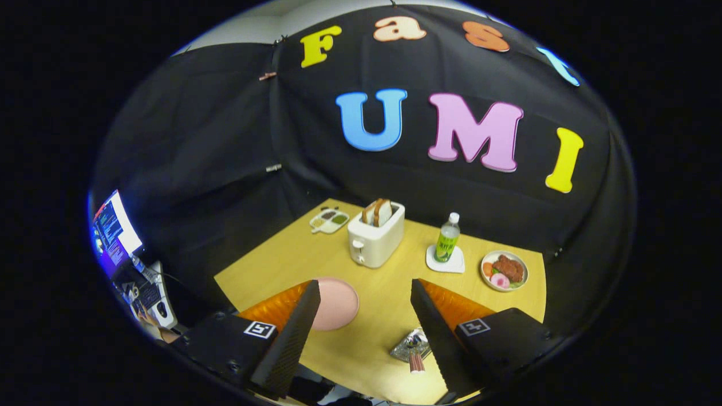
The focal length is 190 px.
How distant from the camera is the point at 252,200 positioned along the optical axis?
3.198ft

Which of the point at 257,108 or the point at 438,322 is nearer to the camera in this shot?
the point at 438,322

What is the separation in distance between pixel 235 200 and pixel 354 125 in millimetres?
776

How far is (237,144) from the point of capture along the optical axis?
2.628 feet

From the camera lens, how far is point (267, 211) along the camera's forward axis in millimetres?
1075

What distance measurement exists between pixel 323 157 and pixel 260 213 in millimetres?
550

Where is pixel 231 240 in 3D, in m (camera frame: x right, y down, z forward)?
(-0.774, 0.242, 0.906)

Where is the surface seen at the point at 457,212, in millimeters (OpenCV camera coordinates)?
(400, 43, 709)

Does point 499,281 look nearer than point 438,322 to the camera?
No

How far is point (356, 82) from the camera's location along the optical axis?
0.624 m

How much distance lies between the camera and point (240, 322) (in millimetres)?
61

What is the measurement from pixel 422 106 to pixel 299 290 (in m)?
0.700

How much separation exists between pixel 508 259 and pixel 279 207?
1252mm

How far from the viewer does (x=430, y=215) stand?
78.8 cm

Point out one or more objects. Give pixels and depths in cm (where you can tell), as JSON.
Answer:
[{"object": "wire cutlery holder", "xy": [409, 346]}, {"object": "small divided dish", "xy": [328, 220], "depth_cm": 88.5}, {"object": "pink plate", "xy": [339, 301], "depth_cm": 46.7}, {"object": "green bottle", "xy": [448, 237], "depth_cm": 50.9}, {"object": "white toaster", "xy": [375, 237], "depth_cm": 52.6}, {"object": "wooden table", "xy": [282, 255], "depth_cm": 66.3}]

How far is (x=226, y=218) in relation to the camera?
2.826 ft

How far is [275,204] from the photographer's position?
43.70 inches
